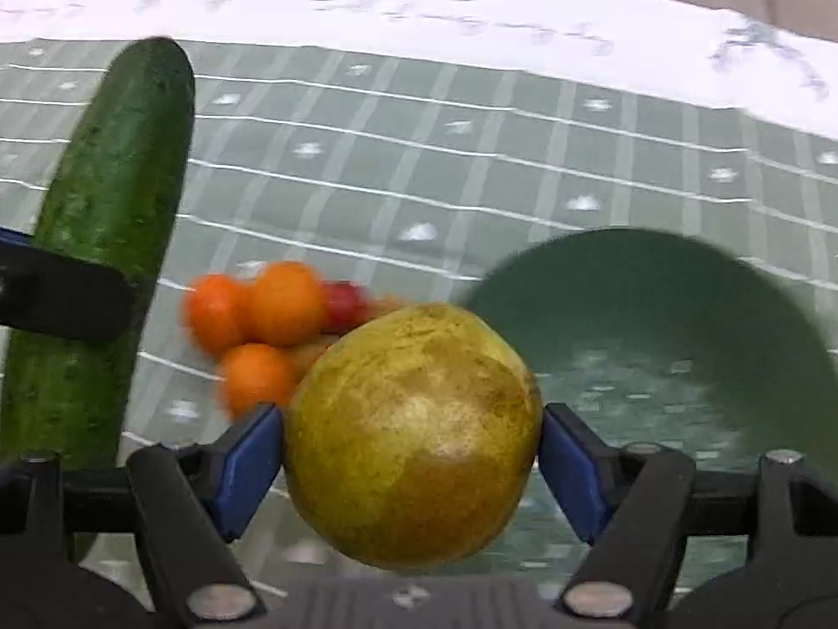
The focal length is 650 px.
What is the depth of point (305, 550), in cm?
29.4
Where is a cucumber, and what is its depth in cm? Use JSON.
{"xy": [113, 193], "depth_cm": 14.9}
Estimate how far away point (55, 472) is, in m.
0.079
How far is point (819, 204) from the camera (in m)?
0.387
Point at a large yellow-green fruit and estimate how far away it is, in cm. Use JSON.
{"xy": [414, 426], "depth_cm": 11.9}
